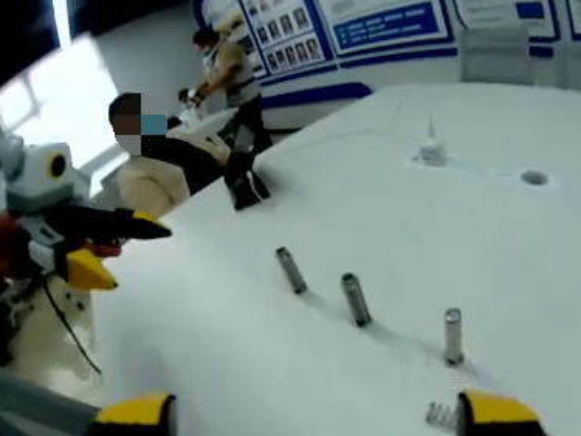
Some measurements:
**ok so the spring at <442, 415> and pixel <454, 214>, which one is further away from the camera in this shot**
Pixel <454, 214>.

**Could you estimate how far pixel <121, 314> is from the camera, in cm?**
Looks like 45.8 cm.

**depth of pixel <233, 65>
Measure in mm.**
2217 mm or so.

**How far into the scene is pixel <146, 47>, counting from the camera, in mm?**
3829 mm or so.

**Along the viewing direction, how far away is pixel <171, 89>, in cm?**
It's roughly 417.9 cm from the lens.

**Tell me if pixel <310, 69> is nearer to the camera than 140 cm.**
no

